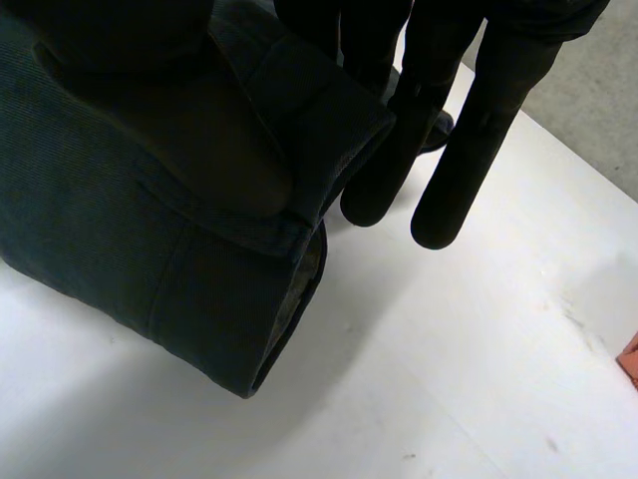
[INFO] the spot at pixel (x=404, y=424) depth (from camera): 18 centimetres
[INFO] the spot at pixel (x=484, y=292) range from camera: 27 centimetres
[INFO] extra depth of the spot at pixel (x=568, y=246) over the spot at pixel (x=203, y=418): 22 centimetres
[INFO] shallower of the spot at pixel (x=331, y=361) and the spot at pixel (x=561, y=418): The spot at pixel (x=331, y=361)
